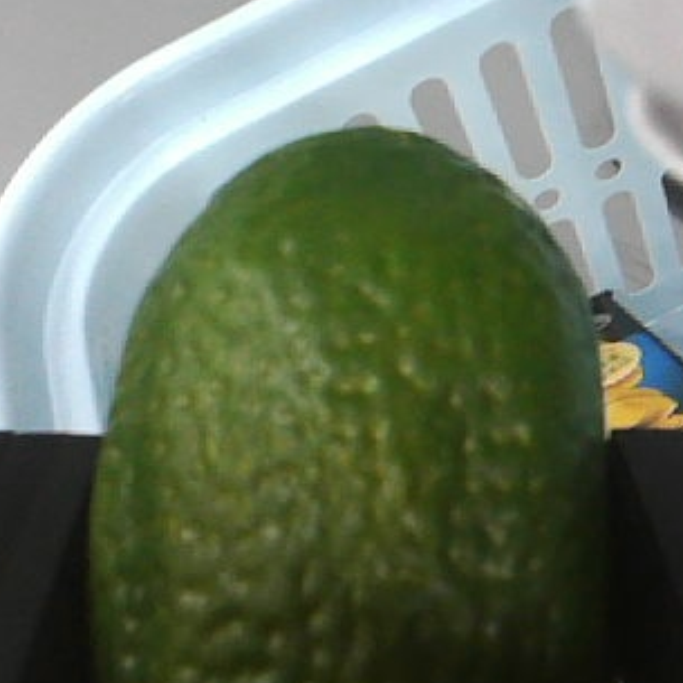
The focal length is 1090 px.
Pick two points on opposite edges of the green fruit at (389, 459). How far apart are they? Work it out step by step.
Physical span: about 4.8 cm
Edge pixels: (99, 470), (601, 452)
Apparent span = sqrt((601 - 99)^2 + (470 - 452)^2) = 502 px
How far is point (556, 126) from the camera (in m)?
0.279
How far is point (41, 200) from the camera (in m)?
0.216
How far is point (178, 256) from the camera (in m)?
0.112
